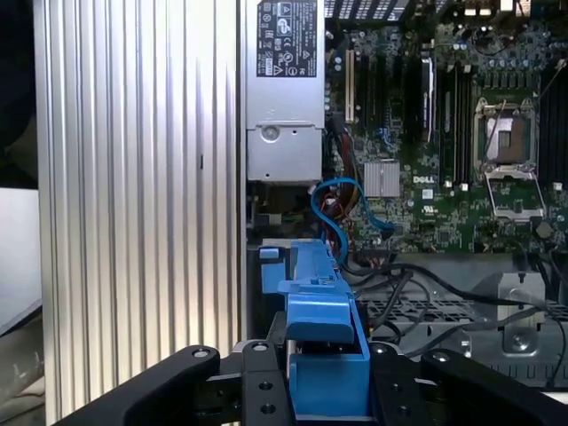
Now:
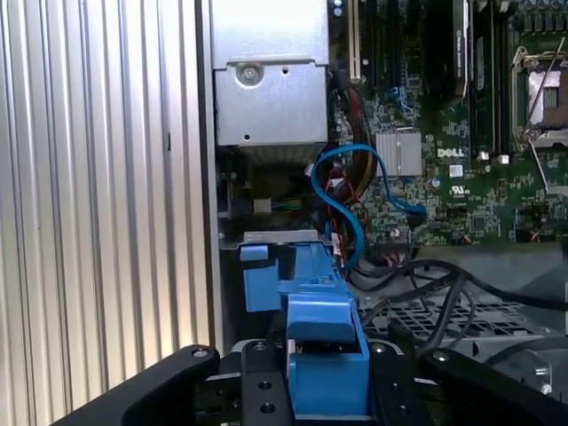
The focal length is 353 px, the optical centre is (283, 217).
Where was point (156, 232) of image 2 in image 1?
[189, 233]
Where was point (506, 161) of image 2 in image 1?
[465, 189]
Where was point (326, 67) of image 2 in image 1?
[322, 129]
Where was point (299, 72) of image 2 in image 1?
[304, 132]
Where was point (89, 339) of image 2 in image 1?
[133, 315]
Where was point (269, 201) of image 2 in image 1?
[280, 215]
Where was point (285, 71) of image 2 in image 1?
[294, 131]
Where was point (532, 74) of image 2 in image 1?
[490, 120]
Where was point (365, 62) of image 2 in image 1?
[357, 107]
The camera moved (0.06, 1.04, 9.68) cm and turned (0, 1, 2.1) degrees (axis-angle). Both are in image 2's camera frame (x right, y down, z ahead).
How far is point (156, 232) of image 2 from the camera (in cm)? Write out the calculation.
Same point in image 1: (189, 233)
Lens distortion: small
With the camera's turn undone = (189, 233) rotated by (0, -1, -2.1) degrees = (183, 237)
Shift in x = 183 - 156 = 27 px
Pixels from centre = 183 - 283 = -100 px
Depth = (focal length · move right - pixels from centre · move ahead) / shift = (353 · 0.06 - (-100) · 9.68) / 27 = (21.18 - (-968)) / 27 = 989.18 / 27 = 36.6 cm
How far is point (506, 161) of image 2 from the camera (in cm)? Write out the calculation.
Same point in image 1: (465, 189)
Lens distortion: small
With the camera's turn undone = (465, 189) rotated by (0, -1, -2.1) degrees = (456, 183)
Shift in x = 456 - 506 = -50 px
Pixels from centre = 456 - 283 = 173 px
Depth = (focal length · move right - pixels from centre · move ahead) / shift = (353 · 0.06 - 173 · 9.68) / (-50) = (21.18 - 1674.64) / (-50) = -1653.46 / (-50) = 33.1 cm
